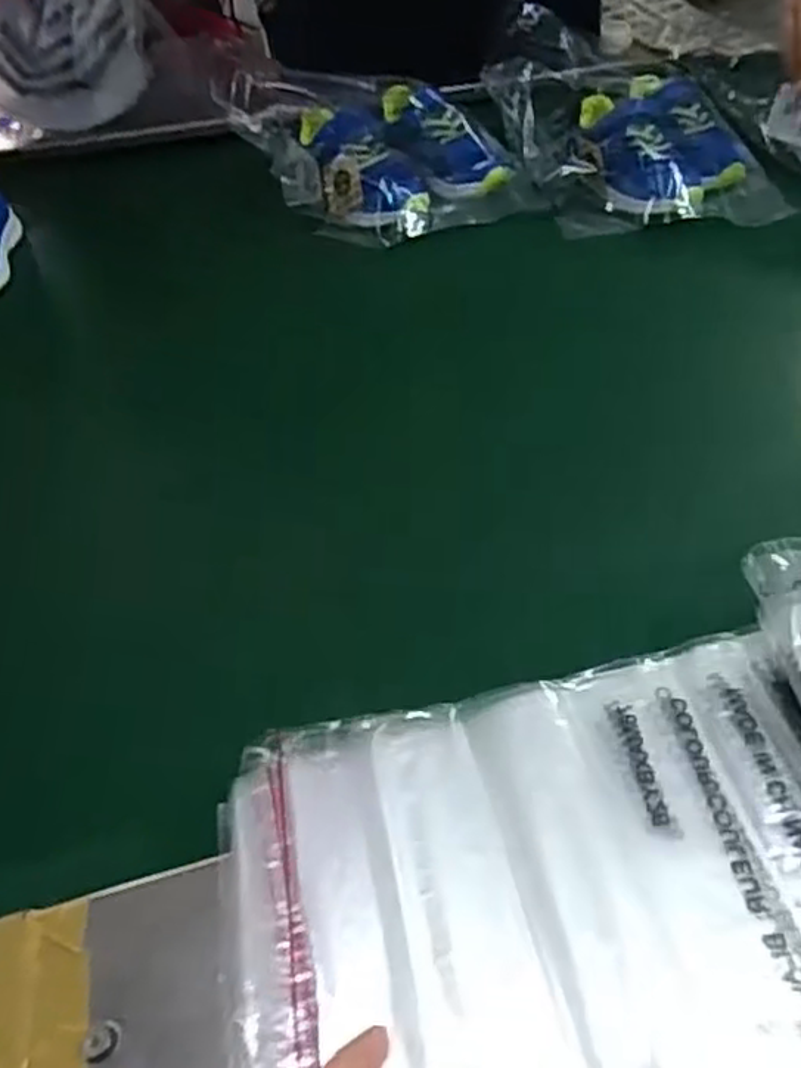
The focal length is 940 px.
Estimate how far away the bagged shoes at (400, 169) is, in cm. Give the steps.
Opposite edges: (215, 85), (545, 206)
True size ~ 32.7 cm
Size in pixels = sqrt((545 - 215)**2 + (206 - 85)**2) = 351 px
Distance from the camera = focal length * true size / size in pixels = 940 * 32.7 / 351 = 87.6 cm
